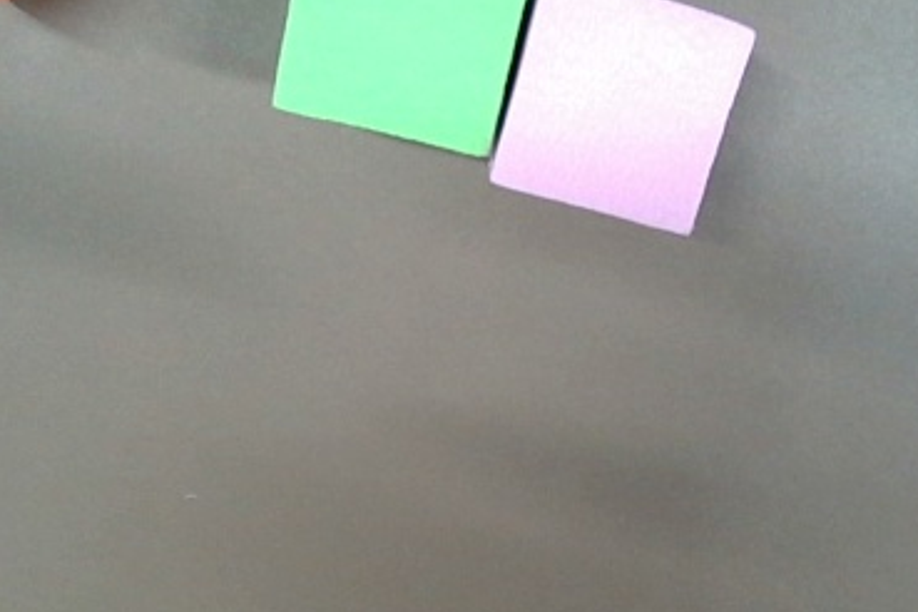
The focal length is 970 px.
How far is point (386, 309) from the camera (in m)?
0.343
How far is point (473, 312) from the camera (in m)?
0.347
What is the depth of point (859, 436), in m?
0.384
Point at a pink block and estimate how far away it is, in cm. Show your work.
Position in the image: (630, 75)
Edges: (518, 72), (723, 131)
Size in the image = √((723 - 518)² + (131 - 72)²) = 213 px
Actual size ≈ 6.0 cm
Distance from the camera = focal length · actual size / size in the image = 970 · 6.0 / 213 = 27.3 cm
